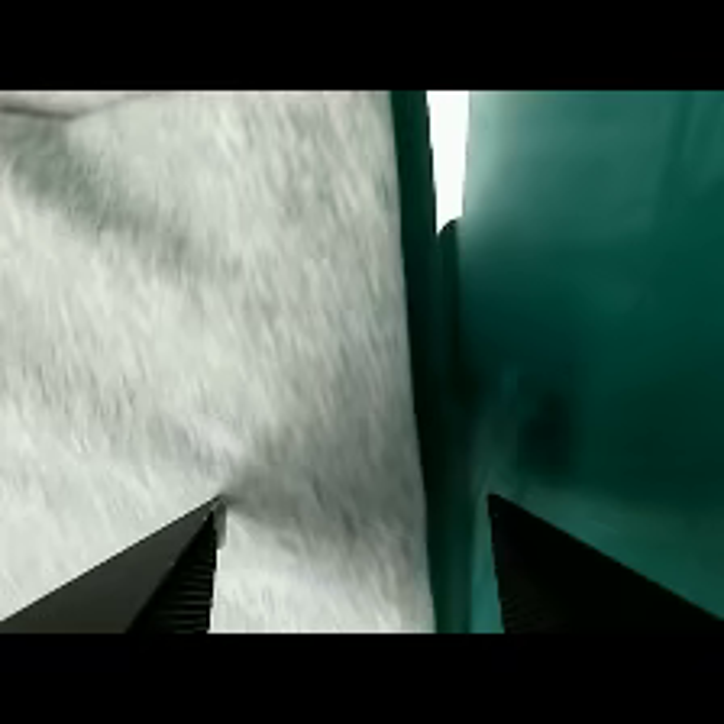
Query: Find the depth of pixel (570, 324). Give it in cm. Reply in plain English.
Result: In this image, the depth of pixel (570, 324) is roughly 13.5 cm.
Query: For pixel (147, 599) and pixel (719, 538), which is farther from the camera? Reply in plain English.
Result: Seen from the camera, of pixel (147, 599) and pixel (719, 538) the further one is pixel (719, 538).
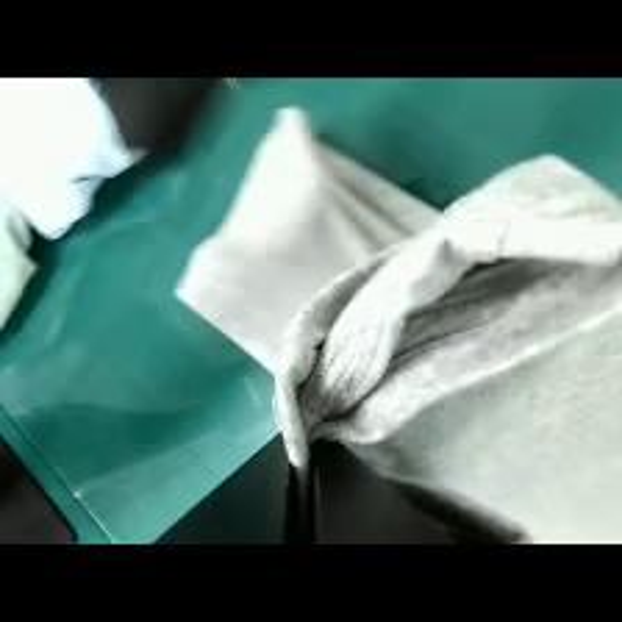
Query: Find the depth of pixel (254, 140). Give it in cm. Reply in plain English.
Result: In this image, the depth of pixel (254, 140) is roughly 43.0 cm.
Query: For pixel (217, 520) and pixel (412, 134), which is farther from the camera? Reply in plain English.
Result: Seen from the camera, of pixel (217, 520) and pixel (412, 134) the further one is pixel (412, 134).
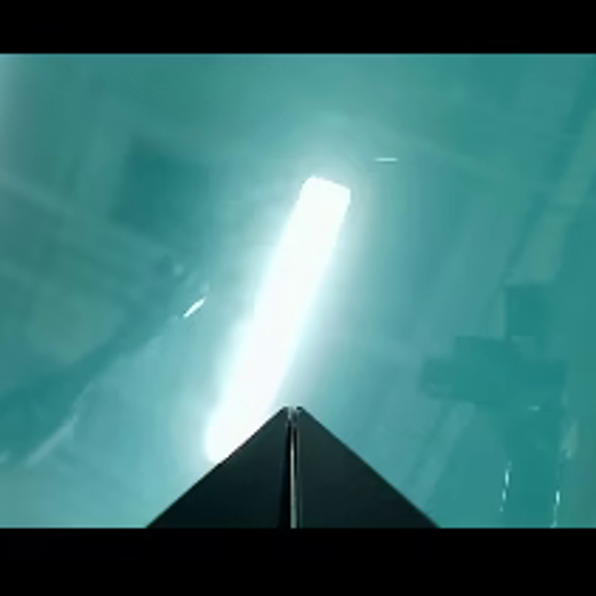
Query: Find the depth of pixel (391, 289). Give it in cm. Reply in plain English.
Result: In this image, the depth of pixel (391, 289) is roughly 35.0 cm.
